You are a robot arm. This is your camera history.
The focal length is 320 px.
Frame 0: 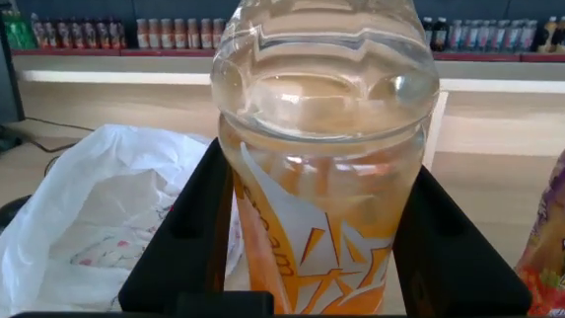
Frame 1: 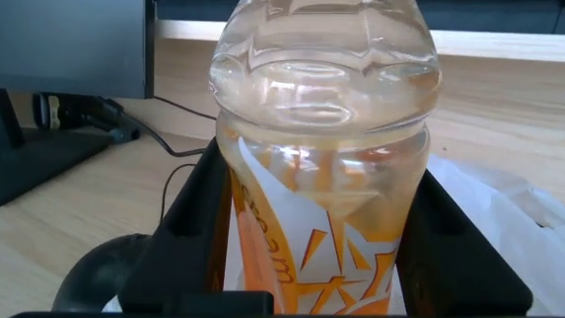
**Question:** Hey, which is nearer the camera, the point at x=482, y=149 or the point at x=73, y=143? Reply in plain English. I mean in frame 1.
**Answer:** The point at x=482, y=149, it seems.

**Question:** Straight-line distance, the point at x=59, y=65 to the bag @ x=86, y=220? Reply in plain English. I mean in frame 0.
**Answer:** About 0.301 m.

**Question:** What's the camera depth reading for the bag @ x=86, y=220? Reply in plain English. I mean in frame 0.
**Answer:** Looks like 0.458 m.

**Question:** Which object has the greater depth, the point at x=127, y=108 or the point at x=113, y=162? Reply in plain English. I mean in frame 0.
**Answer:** The point at x=127, y=108 is more distant.

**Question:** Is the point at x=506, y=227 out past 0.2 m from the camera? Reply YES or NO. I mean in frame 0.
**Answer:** YES

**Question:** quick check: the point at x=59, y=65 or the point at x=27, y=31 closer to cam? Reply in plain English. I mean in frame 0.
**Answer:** That would be the point at x=59, y=65.

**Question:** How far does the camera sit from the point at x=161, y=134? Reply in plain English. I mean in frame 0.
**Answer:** The point at x=161, y=134 sits about 0.515 m away.

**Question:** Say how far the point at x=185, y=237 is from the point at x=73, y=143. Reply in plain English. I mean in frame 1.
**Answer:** Estimated: 0.453 m.

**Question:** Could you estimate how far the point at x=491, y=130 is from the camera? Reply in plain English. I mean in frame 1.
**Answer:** Roughly 0.360 m.

